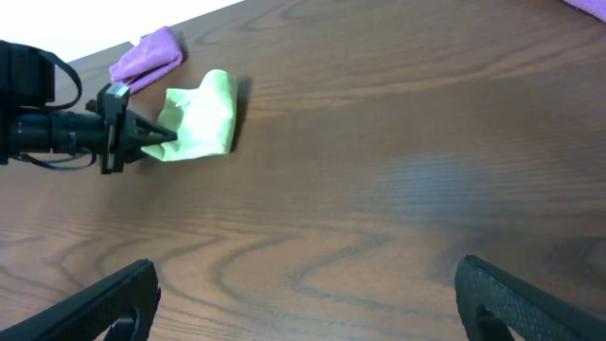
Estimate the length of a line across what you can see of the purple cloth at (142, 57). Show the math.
Actual size ≈ 8.2 cm
Opposite edges: (135, 46), (156, 78)
Size in the image = √((156 - 135)² + (78 - 46)²) = 38 px
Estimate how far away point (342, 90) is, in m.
0.42
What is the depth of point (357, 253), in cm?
30.0
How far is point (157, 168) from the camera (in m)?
0.48
